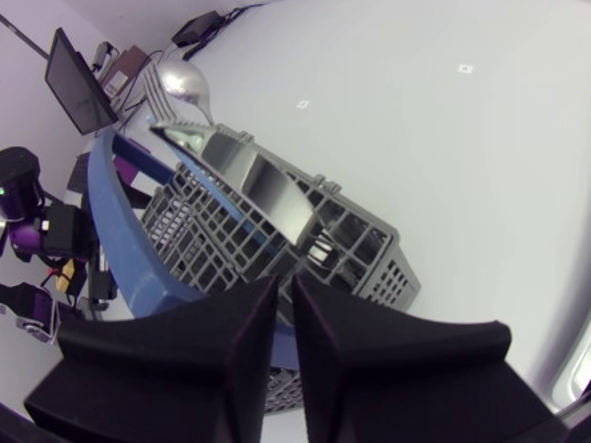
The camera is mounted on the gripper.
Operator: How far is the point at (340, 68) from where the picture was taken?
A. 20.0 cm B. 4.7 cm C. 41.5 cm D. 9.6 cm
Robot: C. 41.5 cm
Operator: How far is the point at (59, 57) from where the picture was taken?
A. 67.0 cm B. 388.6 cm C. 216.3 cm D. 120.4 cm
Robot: A. 67.0 cm
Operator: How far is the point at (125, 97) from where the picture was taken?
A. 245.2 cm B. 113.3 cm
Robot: B. 113.3 cm
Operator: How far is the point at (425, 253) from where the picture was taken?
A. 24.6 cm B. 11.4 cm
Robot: A. 24.6 cm
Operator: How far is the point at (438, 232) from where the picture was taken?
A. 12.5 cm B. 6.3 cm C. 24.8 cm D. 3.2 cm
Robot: C. 24.8 cm
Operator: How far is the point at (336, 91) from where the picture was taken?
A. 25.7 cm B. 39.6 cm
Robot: B. 39.6 cm
